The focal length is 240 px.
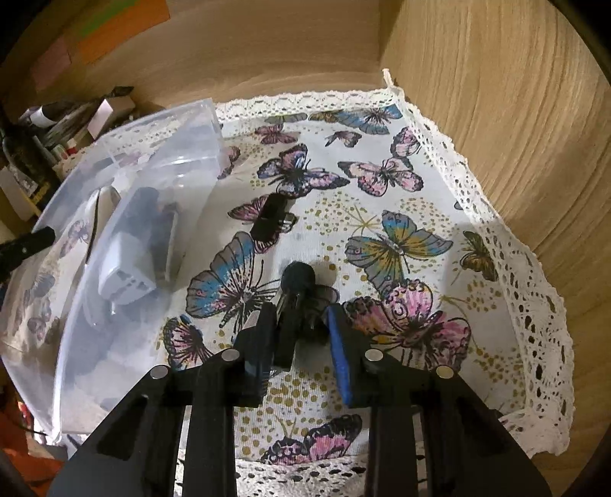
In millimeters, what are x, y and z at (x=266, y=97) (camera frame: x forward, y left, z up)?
(266, 44, 210)

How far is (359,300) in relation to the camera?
0.133 meters

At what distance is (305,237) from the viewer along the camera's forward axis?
0.537 ft

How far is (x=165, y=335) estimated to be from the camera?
5.12 inches

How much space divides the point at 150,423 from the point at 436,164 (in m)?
0.260

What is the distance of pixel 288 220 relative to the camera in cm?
17.4

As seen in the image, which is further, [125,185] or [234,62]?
[234,62]

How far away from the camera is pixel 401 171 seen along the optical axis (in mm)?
196

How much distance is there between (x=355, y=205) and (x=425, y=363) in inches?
4.86

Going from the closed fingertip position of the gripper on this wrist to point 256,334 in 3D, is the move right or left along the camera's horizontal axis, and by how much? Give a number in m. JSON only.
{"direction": "left", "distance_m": 0.019}

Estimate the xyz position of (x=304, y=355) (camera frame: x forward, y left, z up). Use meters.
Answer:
(0.119, -0.003, -0.055)

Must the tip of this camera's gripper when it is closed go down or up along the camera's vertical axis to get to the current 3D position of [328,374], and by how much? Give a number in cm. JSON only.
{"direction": "down", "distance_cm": 2.7}

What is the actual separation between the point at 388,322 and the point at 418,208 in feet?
0.324

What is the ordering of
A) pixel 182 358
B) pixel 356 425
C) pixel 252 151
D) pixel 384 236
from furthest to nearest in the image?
1. pixel 252 151
2. pixel 384 236
3. pixel 182 358
4. pixel 356 425

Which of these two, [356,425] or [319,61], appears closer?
[356,425]

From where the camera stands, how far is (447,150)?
6.27 inches

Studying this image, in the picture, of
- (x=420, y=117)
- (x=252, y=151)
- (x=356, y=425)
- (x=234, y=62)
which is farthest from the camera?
(x=234, y=62)

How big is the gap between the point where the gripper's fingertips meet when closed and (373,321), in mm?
41

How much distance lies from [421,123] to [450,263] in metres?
0.151

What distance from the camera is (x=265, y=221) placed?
176 mm

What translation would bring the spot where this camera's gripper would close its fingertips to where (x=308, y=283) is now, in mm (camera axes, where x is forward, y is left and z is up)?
(2, -4, 20)

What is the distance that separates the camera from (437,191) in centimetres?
17.6

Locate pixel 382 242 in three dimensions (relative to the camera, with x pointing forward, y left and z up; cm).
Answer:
(15.4, -5.6, 0.7)

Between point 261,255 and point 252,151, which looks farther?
point 252,151

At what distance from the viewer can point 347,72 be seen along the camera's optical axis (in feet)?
0.949

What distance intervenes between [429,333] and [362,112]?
0.261 m

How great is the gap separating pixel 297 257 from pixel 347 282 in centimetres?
3.7
